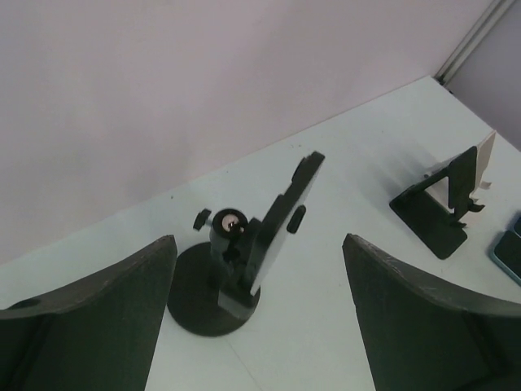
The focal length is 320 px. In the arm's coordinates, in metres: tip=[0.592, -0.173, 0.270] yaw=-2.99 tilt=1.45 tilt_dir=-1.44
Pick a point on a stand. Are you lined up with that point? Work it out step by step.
Stand: at (207, 287)
Where the gripper would land if lowered straight down: (255, 247)
Error right in the image ≈ -0.023 m
Error up in the image ≈ 0.045 m, ignoring height (the point only appears below the landing spot because of the viewpoint)
Image right, in the arm's axes = (cos(yaw), sin(yaw)) = (cos(-2.99), sin(-2.99)) = (-0.989, -0.151)
Image up, in the arm's axes = (-sin(yaw), cos(yaw)) = (0.151, -0.989)
Move = error right · image right + error up · image up = -0.023 · (-0.989, -0.151) + 0.045 · (0.151, -0.989) = (0.030, -0.041) m
Target = tip + move = (0.592, -0.173) + (0.030, -0.041) = (0.622, -0.214) m
Distance to move = √(0.030² + (-0.041)²) = 0.051 m
Lined up (within 0.02 m)? 0.051 ≥ 0.02, so no
